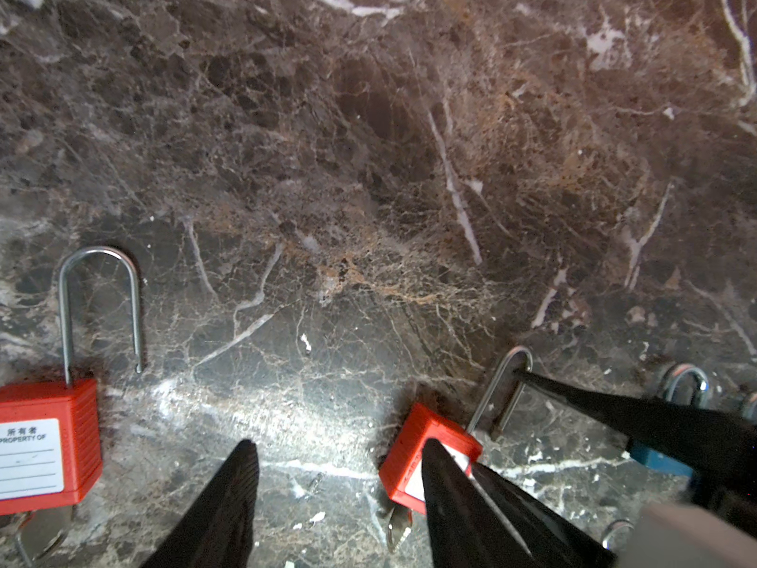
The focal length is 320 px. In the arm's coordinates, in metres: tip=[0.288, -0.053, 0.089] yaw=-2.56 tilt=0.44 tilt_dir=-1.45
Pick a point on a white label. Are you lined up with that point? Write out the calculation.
White label: pixel (22, 446)
Where the gripper would land: (303, 364)
Offset right in the picture ≈ -0.118 m
Offset up in the picture ≈ -0.018 m
Picture right, in the arm's axes = (cos(yaw), sin(yaw)) = (cos(-2.56), sin(-2.56)) = (-0.836, -0.549)
Picture up, in the arm's axes = (-sin(yaw), cos(yaw)) = (0.549, -0.836)
Move = offset right · picture right + offset up · picture up = -0.118 · (-0.836, -0.549) + (-0.018) · (0.549, -0.836) = (0.089, 0.080) m
Target = tip + move = (0.288, -0.053) + (0.089, 0.080) = (0.377, 0.027) m
Length of the move = √(0.089² + 0.080²) = 0.120 m
Lined up (within 0.02 m)? 0.120 ≥ 0.02, so no
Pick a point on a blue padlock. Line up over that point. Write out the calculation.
Blue padlock: pixel (675, 373)
Where the gripper would land: (303, 364)
Offset right in the picture ≈ 0.246 m
Offset up in the picture ≈ -0.021 m
Picture right, in the arm's axes = (cos(yaw), sin(yaw)) = (cos(-2.56), sin(-2.56)) = (-0.836, -0.549)
Picture up, in the arm's axes = (-sin(yaw), cos(yaw)) = (0.549, -0.836)
Move = offset right · picture right + offset up · picture up = 0.246 · (-0.836, -0.549) + (-0.021) · (0.549, -0.836) = (-0.217, -0.117) m
Target = tip + move = (0.288, -0.053) + (-0.217, -0.117) = (0.071, -0.170) m
Length of the move = √((-0.217)² + (-0.117)²) = 0.247 m
Lined up before the move (within 0.02 m)? 0.247 ≥ 0.02, so no
